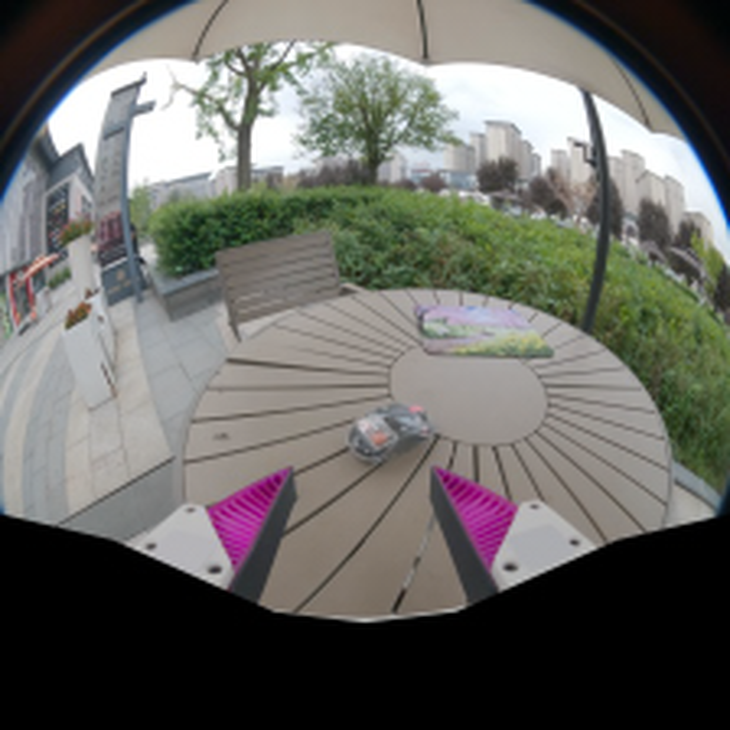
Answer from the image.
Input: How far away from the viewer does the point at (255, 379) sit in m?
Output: 0.42 m
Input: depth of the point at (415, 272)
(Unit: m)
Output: 2.23 m
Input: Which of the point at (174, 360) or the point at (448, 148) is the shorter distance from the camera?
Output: the point at (174, 360)
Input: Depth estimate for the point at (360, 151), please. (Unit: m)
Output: 4.94 m
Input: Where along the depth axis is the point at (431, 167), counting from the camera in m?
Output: 5.19 m
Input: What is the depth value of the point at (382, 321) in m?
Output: 0.59 m
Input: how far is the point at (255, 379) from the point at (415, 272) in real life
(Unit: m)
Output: 2.05 m
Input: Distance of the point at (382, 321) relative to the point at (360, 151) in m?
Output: 6.29 m
